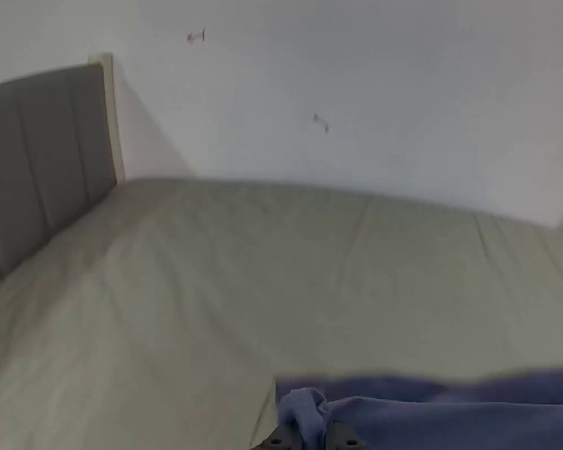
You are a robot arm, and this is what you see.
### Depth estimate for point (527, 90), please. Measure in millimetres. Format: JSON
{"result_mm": 645}

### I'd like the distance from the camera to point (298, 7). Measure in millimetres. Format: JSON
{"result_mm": 680}

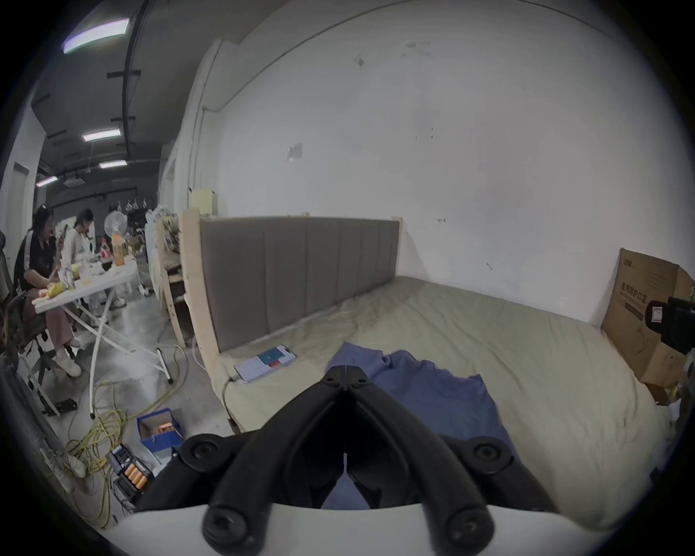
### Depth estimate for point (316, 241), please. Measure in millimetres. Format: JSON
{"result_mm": 681}

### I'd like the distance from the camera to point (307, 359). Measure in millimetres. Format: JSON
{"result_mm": 495}

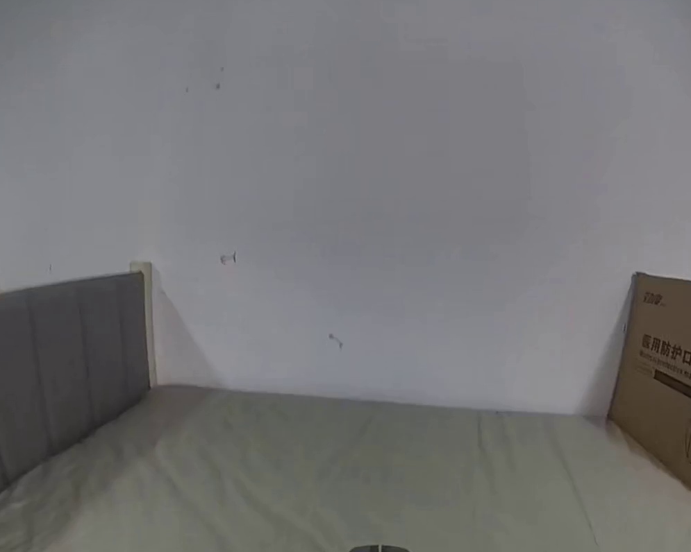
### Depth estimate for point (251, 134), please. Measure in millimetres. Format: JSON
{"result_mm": 1136}

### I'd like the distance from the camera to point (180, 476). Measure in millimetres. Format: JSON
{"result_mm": 629}

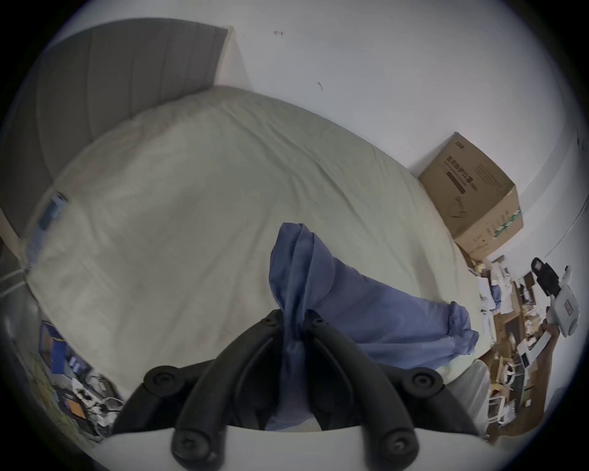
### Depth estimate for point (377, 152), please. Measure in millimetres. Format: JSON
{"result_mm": 865}

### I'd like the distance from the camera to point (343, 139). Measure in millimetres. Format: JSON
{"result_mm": 715}

